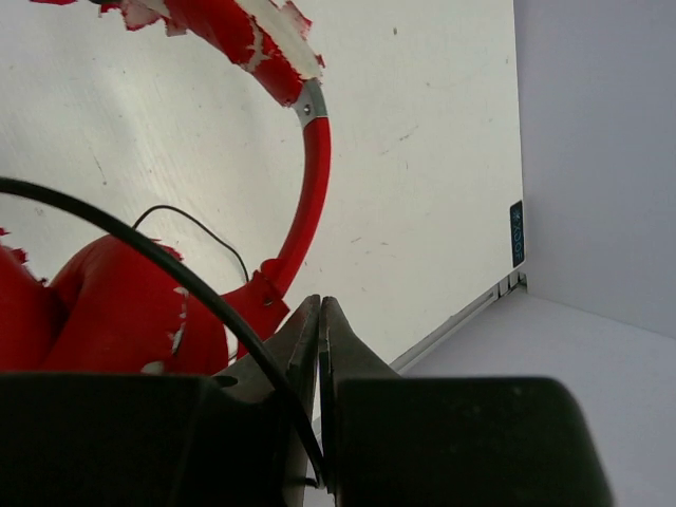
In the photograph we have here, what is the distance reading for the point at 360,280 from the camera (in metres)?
0.493

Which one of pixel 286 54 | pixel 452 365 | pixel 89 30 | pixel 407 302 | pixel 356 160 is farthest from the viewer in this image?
pixel 452 365

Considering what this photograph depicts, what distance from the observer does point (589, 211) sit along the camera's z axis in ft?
1.929

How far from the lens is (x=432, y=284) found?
22.54 inches

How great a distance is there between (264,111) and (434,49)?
0.234 m

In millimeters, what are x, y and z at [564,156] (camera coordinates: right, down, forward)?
(321, -146, 581)

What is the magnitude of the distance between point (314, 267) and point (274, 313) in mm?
296

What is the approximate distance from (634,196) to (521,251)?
18.9 centimetres

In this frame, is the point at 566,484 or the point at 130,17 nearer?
the point at 566,484

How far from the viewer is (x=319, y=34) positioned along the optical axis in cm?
39.3

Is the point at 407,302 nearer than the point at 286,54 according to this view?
No

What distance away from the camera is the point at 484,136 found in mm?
567

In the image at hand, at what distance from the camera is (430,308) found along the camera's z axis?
58.1 centimetres

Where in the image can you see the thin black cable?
[181,280]

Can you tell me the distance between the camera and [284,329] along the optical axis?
0.356 ft

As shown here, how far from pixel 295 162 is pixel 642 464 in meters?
0.484

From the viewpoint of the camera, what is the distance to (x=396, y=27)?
44.3 cm

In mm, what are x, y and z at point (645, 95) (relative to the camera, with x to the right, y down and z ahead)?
(359, -192, 478)
